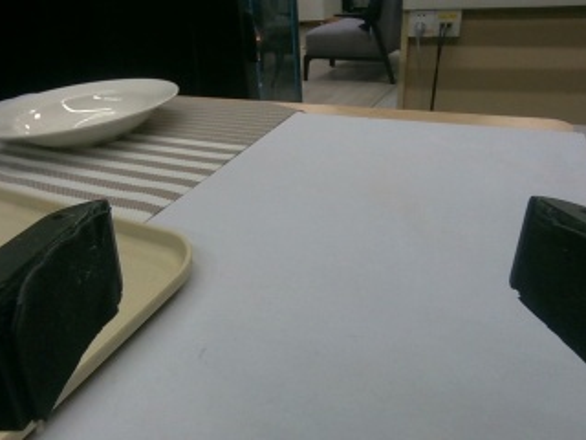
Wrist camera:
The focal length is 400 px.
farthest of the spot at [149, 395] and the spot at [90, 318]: The spot at [149, 395]
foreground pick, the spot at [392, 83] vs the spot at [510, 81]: The spot at [510, 81]
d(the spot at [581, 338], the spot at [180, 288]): 189 millimeters
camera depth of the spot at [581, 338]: 73 millimeters
